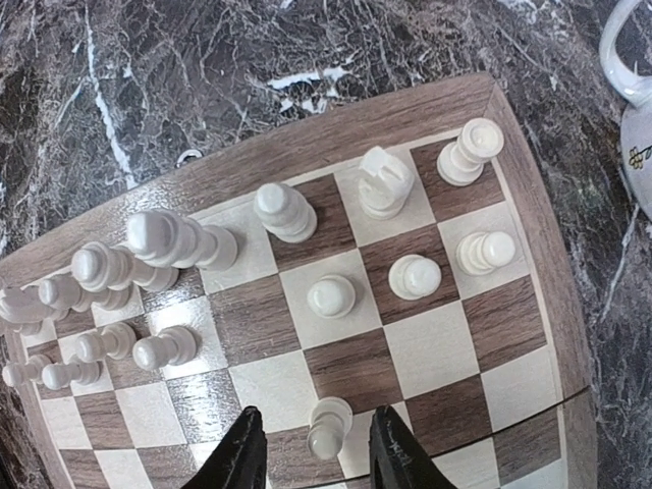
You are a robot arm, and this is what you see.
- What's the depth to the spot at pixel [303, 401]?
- It's about 12.3 cm away.
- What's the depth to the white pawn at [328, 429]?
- It's about 10.3 cm away.
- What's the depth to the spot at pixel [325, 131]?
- It's about 13.2 cm away.
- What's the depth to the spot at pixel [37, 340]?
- It's about 14.0 cm away.
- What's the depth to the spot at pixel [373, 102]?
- It's about 13.1 cm away.
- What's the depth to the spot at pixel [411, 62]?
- It's about 15.6 cm away.
